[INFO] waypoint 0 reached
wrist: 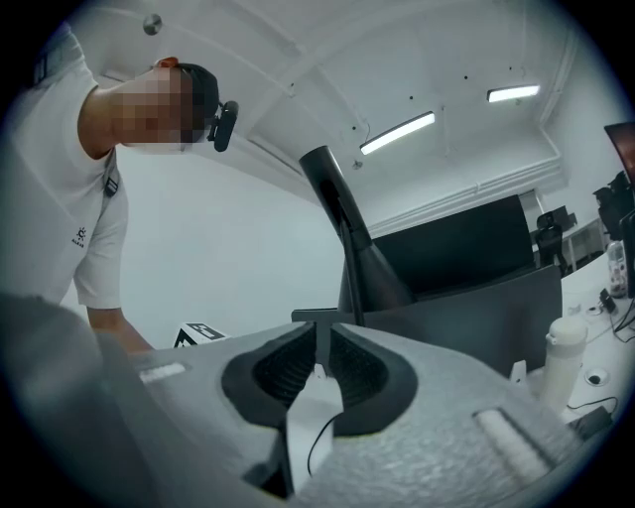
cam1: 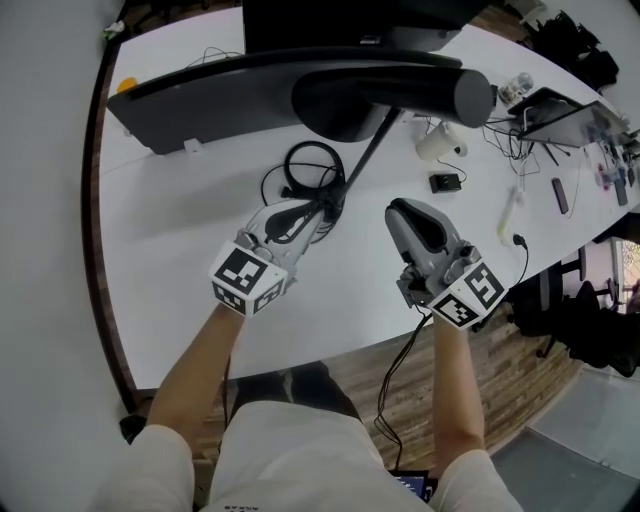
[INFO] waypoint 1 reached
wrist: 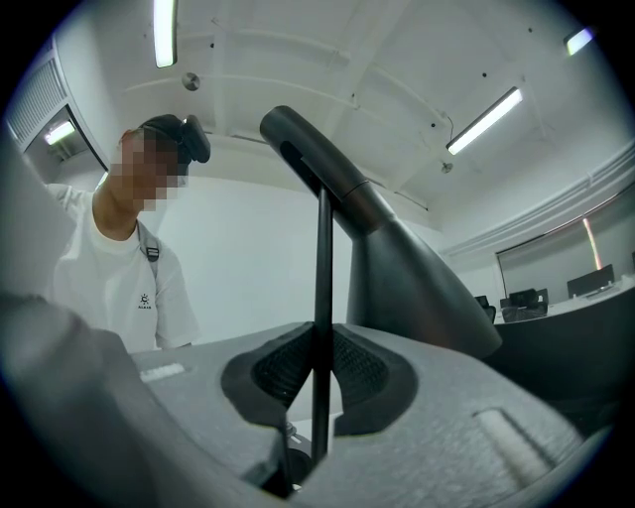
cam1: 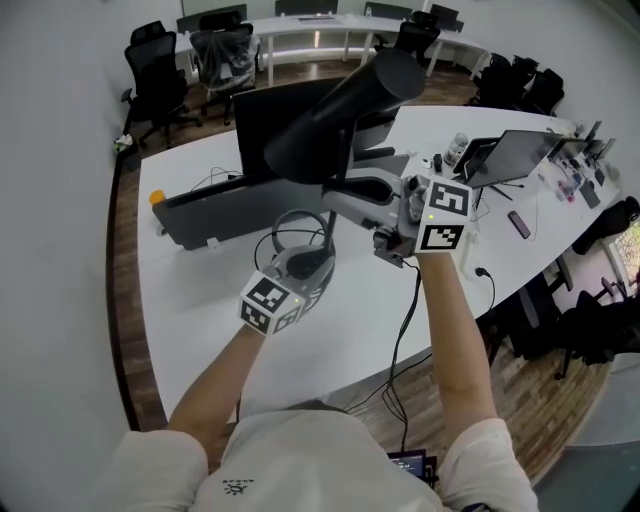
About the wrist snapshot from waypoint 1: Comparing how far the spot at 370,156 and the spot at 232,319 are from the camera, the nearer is the spot at 232,319.
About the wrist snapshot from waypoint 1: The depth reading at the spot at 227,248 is 1.2 metres.
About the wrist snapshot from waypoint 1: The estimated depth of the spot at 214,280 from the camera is 1.1 metres.
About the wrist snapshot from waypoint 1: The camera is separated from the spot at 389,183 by 2.6 metres.
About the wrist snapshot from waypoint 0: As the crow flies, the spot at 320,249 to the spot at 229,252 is 1.5 metres.
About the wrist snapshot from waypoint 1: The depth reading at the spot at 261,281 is 1.2 metres.
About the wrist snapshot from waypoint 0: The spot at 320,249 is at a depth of 2.5 metres.
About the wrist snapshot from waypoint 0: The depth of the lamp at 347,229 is 0.2 metres.
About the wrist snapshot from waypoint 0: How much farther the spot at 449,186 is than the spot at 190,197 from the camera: 1.3 metres.
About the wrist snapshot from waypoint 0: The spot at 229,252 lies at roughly 1.3 metres from the camera.
